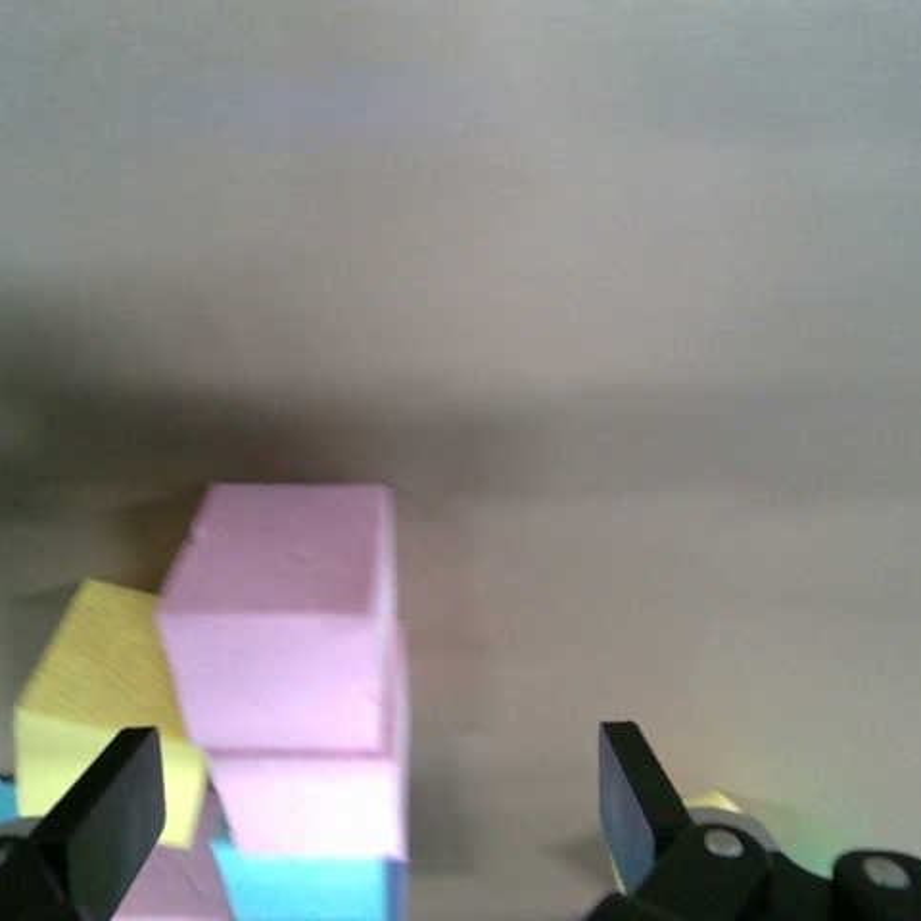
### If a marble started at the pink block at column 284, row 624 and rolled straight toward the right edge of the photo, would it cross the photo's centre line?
yes

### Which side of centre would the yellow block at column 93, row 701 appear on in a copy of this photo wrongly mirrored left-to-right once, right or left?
right

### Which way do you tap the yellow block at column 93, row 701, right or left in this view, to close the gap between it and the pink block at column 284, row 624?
right

